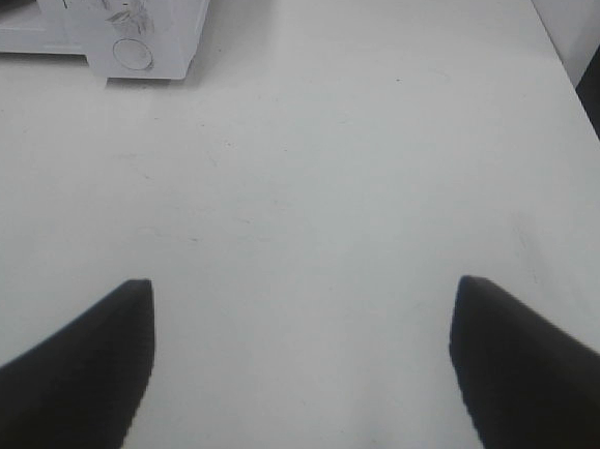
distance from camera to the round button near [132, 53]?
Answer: Around 498 mm.
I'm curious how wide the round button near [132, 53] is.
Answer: Around 36 mm.
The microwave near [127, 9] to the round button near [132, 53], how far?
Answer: Around 60 mm.
